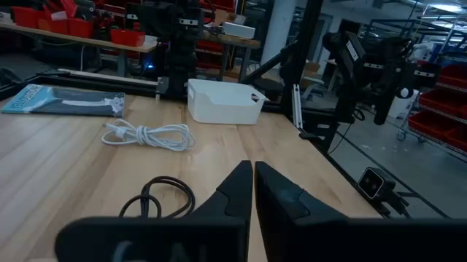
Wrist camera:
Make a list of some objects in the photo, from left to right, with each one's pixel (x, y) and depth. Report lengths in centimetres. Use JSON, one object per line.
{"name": "red plastic bin", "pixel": [24, 17], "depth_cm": 181.9}
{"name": "red plastic bin", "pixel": [79, 28], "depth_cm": 185.0}
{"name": "white cable", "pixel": [130, 135], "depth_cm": 46.6}
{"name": "black cable", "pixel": [144, 196], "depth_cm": 30.9}
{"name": "white box", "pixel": [216, 102], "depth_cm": 68.2}
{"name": "white box", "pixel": [246, 32], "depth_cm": 228.5}

